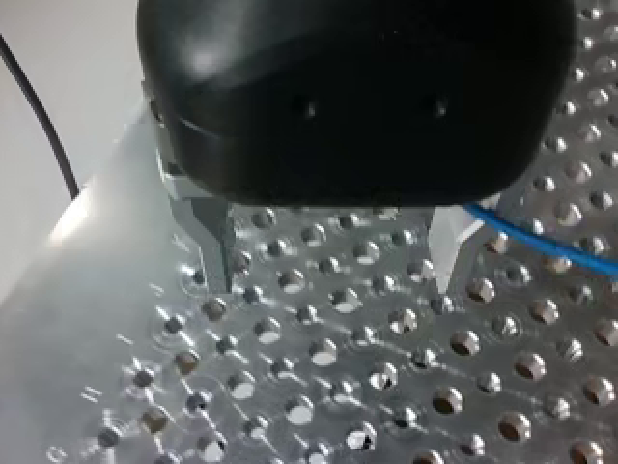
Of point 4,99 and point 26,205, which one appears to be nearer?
point 26,205

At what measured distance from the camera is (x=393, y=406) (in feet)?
0.58

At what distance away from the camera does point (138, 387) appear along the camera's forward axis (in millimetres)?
186

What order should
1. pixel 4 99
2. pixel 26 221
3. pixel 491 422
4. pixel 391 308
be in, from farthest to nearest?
1. pixel 4 99
2. pixel 26 221
3. pixel 391 308
4. pixel 491 422

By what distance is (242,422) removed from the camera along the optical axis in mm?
178

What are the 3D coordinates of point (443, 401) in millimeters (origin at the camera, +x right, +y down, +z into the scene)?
(41, 52, 181)

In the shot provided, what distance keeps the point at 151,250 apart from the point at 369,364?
0.09 meters

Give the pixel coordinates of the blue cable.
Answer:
[572,256]

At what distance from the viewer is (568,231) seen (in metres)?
0.21

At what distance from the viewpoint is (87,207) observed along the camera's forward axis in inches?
8.86

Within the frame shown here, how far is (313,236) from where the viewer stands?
0.700 ft

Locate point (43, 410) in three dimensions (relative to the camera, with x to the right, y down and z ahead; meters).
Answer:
(-0.084, 0.057, 0.183)

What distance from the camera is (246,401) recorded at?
0.18 m

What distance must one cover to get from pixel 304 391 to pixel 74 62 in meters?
0.63

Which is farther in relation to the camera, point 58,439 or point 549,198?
point 549,198

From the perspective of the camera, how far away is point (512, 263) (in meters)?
0.20

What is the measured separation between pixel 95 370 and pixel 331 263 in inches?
3.42

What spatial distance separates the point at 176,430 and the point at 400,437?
0.07 metres
